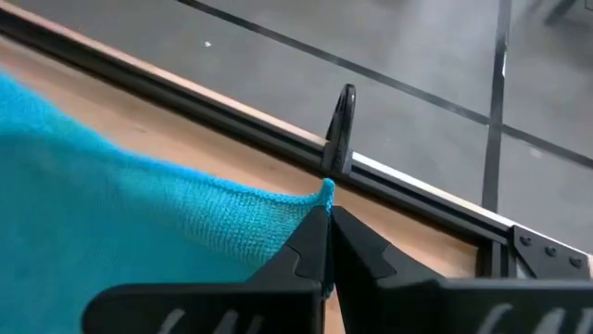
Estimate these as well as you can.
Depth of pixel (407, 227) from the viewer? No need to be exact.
0.26 m
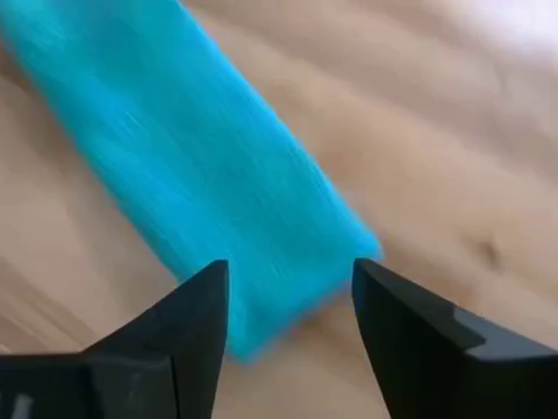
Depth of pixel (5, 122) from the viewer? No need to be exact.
0.20 m
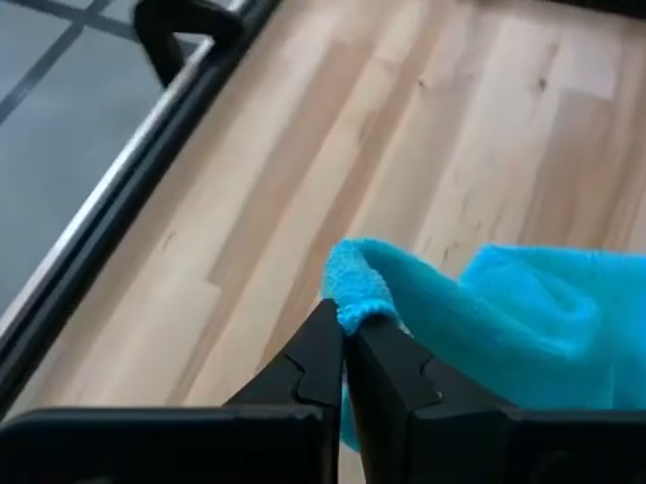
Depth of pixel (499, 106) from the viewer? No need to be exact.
0.32 m
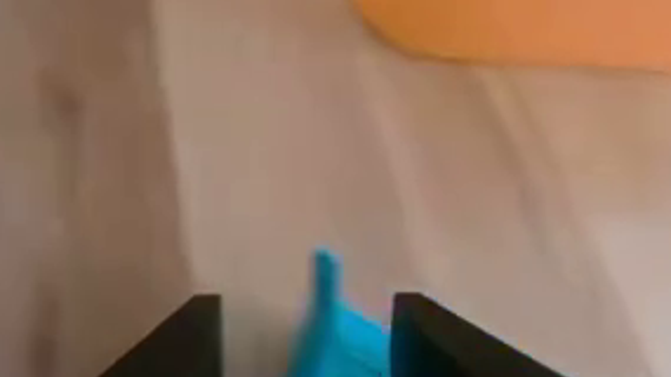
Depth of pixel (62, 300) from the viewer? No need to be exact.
0.11 m
